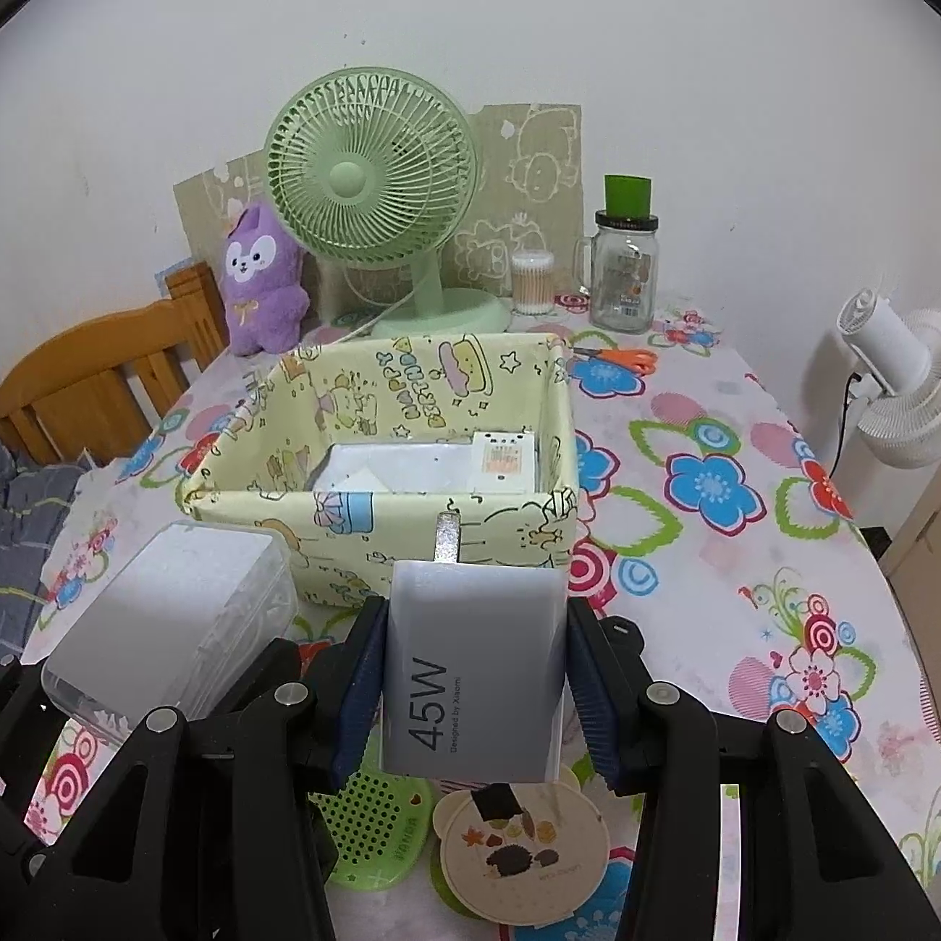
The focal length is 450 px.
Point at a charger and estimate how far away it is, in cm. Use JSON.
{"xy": [477, 667], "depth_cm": 10.1}
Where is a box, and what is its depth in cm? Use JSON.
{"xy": [379, 520], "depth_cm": 18.4}
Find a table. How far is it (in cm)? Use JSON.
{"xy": [734, 616], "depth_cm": 22.5}
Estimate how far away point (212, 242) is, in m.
0.518
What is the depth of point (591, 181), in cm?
47.1
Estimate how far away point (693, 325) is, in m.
0.497
